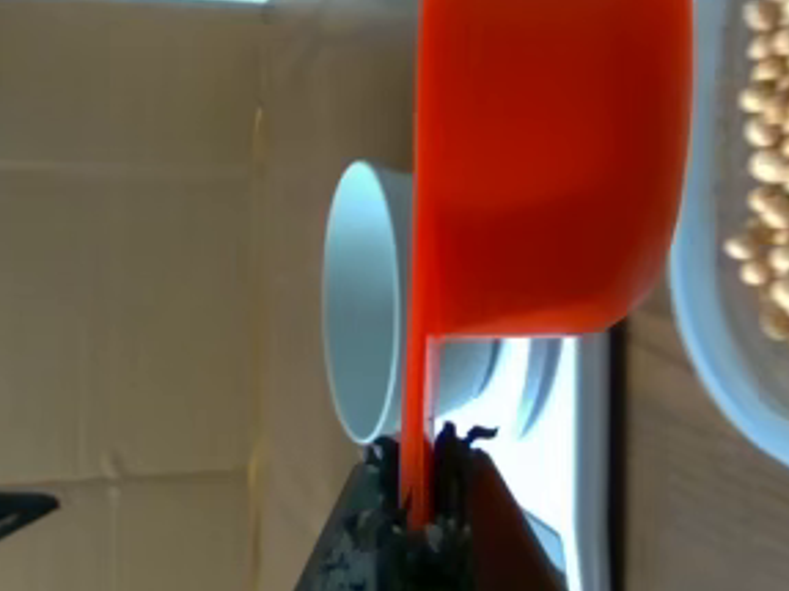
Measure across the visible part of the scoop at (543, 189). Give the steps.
Physical size ≈ 2.9 cm
Edges: (418, 184), (676, 195)
Size in the image = √((676 − 418)² + (195 − 184)²) = 258 px
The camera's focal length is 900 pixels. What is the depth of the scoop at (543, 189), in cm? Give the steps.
Depth = focal length × physical size / size in the image = 900 × 2.9 / 258 = 10.1 cm
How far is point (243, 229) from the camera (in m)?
1.157
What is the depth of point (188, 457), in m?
1.134
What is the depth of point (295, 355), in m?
0.932
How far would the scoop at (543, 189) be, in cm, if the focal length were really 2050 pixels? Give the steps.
Depth = focal length × physical size / size in the image = 2050 × 2.9 / 258 = 23.0 cm
